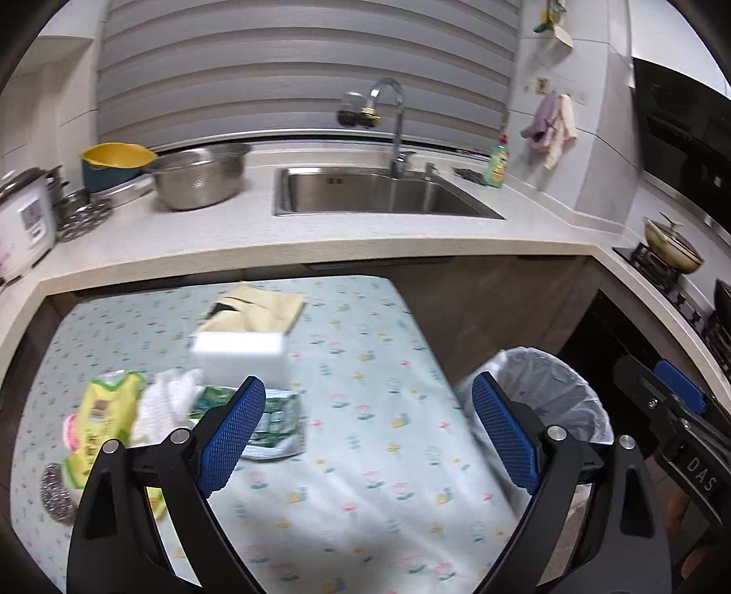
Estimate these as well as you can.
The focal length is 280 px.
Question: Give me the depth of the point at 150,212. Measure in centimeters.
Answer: 51.3 cm, roughly.

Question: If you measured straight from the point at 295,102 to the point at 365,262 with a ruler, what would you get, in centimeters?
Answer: Estimated: 69.7 cm.

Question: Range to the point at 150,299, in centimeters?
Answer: 38.9 cm or so.

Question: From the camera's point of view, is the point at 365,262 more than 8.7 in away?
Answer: yes

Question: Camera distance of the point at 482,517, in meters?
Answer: The depth is 0.193 m.

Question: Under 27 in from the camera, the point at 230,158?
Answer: yes

